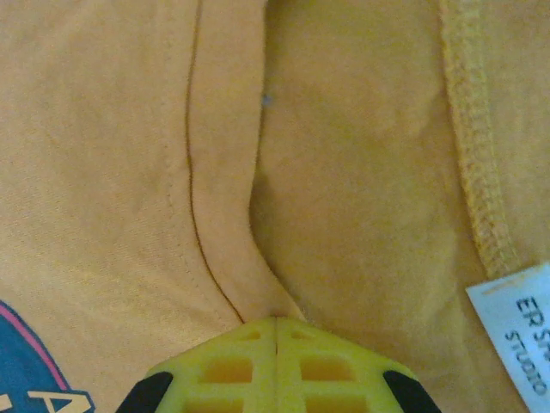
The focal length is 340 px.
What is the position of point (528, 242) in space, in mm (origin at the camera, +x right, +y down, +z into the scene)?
(56, 7, 72)

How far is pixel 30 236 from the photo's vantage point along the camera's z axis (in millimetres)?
101

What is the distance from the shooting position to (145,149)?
0.280 ft

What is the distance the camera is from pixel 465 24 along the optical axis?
6.4 cm

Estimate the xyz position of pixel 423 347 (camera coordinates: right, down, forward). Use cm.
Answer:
(3.8, 3.5, 8.3)

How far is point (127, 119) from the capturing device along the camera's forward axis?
84 mm

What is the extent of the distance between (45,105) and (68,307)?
0.061m

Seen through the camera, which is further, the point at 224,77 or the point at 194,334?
the point at 194,334

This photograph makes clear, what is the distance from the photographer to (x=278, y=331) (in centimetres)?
7.8

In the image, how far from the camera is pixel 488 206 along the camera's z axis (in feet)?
0.236

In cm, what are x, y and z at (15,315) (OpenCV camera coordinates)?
(-8.6, 3.6, 11.2)

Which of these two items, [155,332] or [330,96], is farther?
[155,332]

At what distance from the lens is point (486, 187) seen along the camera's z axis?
7.1 cm

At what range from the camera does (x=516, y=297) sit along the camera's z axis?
0.251 feet

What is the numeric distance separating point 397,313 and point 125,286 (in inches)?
2.96

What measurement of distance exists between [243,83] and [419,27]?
1.47 inches

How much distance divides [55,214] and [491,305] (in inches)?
4.63

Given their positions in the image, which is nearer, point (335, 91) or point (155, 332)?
point (335, 91)

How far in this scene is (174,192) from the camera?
3.43 inches

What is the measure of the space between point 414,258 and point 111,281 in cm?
8.3

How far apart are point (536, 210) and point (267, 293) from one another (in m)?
0.064
